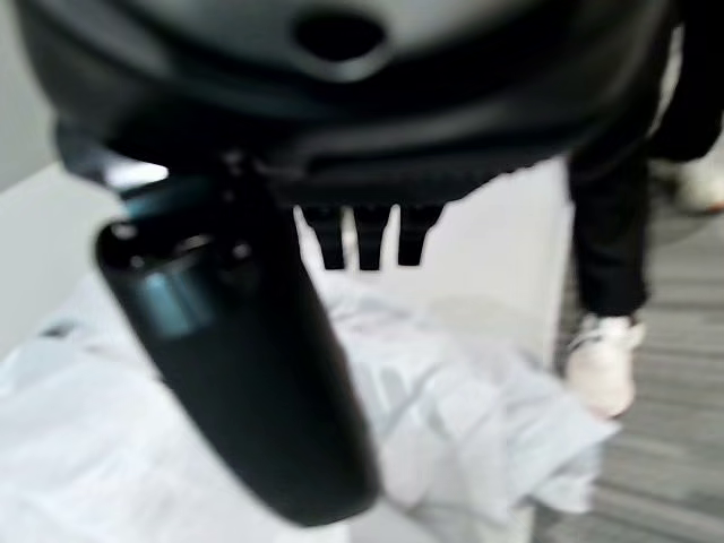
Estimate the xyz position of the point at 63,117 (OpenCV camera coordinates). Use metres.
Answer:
(-0.044, -0.024, 0.050)

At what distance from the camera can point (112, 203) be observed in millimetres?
565

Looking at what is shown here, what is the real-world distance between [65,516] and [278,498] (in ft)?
0.667

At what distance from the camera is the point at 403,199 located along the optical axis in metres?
0.073

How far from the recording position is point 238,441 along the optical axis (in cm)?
6.9

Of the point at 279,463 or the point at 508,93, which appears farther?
the point at 279,463

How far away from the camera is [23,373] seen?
279 millimetres

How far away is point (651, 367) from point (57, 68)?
891mm

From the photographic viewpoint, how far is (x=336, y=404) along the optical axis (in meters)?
0.076

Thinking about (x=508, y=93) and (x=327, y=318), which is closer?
(x=508, y=93)

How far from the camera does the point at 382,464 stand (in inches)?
9.44

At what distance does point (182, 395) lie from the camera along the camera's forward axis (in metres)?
0.063

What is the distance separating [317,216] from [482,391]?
199mm

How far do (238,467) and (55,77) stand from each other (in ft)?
0.244

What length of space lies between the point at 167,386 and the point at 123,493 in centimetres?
19.7

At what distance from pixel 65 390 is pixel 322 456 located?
0.264 meters

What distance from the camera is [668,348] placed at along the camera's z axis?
0.676 metres

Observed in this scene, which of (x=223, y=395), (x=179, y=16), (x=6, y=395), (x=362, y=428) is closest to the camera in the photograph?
(x=179, y=16)

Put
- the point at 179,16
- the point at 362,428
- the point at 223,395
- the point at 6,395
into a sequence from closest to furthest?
the point at 179,16 → the point at 223,395 → the point at 362,428 → the point at 6,395

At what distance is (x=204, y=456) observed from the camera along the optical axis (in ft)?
0.707

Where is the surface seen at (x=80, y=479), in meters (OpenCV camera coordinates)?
(-0.166, 0.116, 0.201)

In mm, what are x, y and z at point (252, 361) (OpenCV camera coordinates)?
(-19, 14, 60)

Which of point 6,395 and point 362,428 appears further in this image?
point 6,395
